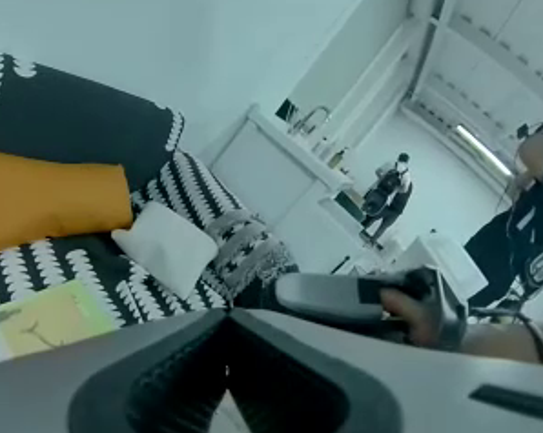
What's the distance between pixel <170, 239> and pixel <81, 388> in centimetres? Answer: Roughly 61.0 centimetres
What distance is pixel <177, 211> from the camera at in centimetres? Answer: Roughly 81.0 centimetres
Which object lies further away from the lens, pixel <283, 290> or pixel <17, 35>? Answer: Pixel <17, 35>
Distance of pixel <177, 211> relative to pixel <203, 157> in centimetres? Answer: Roughly 43.7 centimetres
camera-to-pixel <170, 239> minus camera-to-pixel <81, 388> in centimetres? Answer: Roughly 57.7 centimetres
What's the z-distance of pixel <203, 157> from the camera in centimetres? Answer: Roughly 116.7 centimetres
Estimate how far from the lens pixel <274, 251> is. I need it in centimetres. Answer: Roughly 76.7 centimetres
